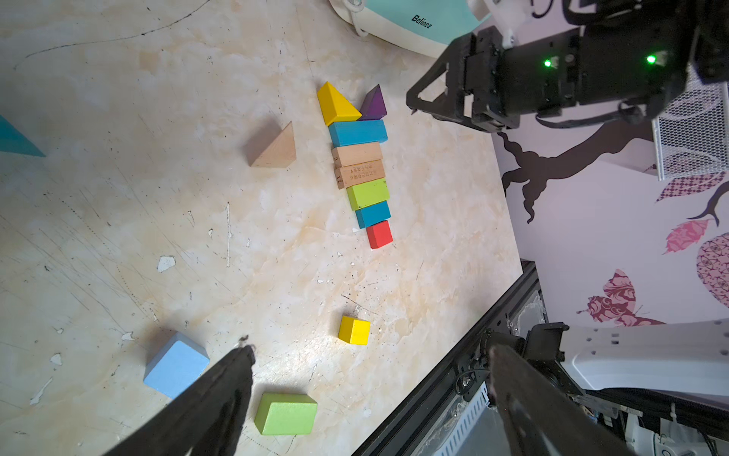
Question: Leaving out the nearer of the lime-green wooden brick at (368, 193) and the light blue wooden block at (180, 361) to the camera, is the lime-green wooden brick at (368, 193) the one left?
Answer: Yes

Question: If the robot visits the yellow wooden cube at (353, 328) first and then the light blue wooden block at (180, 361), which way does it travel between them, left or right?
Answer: Left

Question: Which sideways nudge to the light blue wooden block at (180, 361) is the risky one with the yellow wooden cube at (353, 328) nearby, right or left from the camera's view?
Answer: Right

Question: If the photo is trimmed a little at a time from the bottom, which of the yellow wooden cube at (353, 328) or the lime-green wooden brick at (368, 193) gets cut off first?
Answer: The yellow wooden cube

